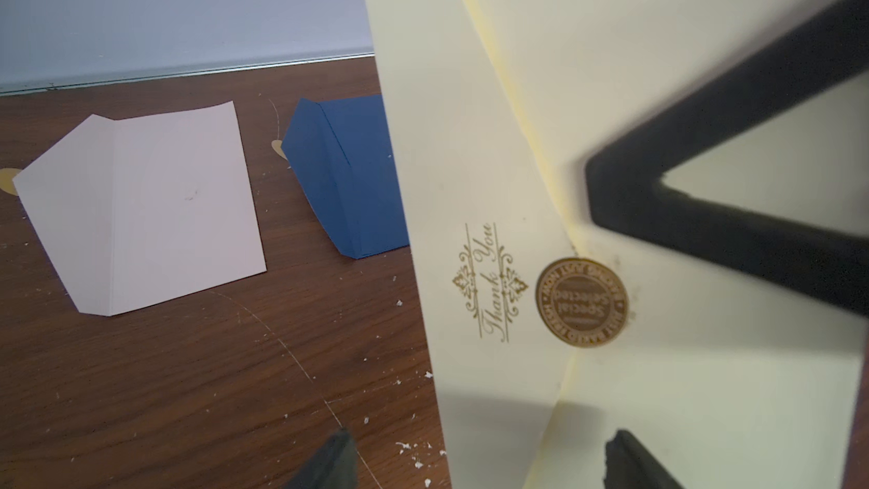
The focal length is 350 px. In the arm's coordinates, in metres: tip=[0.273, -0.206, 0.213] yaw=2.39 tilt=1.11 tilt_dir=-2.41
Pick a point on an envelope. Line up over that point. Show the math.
Envelope: pixel (519, 116)
Going straight down, the gripper lands at: (460, 453)
Gap right in the picture: about 0.001 m
Gap up in the picture: about 0.061 m
Picture right, in the arm's axes = (cos(yaw), sin(yaw)) = (cos(2.39), sin(2.39)) = (-0.731, 0.683)
Picture up, in the arm's axes = (-sin(yaw), cos(yaw)) = (-0.683, -0.731)
Move = gap right * picture right + gap up * picture up = 0.001 * (-0.731, 0.683) + 0.061 * (-0.683, -0.731) = (-0.042, -0.044) m
New position = tip + move = (0.273, -0.206) + (-0.042, -0.044) = (0.231, -0.250) m
Length of the move = sqrt((-0.042)^2 + (-0.044)^2) = 0.061 m
Lined up already (within 0.02 m)? 0.061 >= 0.02, so no
